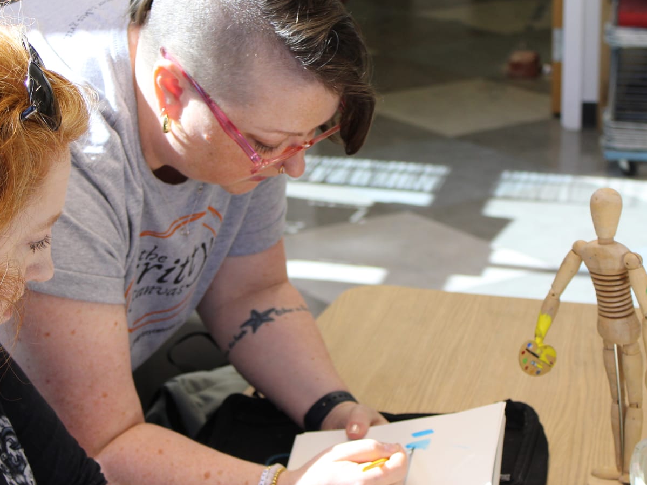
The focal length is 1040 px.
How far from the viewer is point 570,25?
4.18m

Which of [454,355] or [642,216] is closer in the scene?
[454,355]

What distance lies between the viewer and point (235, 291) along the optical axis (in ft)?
5.00

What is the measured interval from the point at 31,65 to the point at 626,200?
3.01 meters

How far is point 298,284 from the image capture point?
3.07 m

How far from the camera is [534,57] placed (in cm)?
505

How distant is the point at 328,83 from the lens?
116 cm

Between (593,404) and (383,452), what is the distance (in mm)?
355

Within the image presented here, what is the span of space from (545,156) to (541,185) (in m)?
0.31

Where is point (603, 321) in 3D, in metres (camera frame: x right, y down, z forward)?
(0.29, 0.08, 1.08)

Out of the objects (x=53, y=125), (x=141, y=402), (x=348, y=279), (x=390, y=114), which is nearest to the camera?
(x=53, y=125)

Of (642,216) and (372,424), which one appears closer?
(372,424)

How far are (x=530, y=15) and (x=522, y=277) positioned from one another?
3322 millimetres

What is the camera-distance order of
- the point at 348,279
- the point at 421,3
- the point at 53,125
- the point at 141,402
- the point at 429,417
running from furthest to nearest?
1. the point at 421,3
2. the point at 348,279
3. the point at 141,402
4. the point at 429,417
5. the point at 53,125

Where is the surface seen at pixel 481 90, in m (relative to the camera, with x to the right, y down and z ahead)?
(0.73, -0.70, 4.82)

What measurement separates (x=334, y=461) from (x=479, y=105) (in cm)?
368

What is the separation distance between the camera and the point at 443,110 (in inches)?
180

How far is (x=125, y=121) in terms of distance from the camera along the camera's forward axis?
4.07ft

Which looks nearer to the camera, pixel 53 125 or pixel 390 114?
pixel 53 125

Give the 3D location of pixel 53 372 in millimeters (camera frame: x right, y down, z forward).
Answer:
(-297, 143, 1149)

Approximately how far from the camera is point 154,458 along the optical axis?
1.16 metres

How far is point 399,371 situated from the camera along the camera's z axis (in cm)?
142

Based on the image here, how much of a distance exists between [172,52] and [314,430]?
50 cm
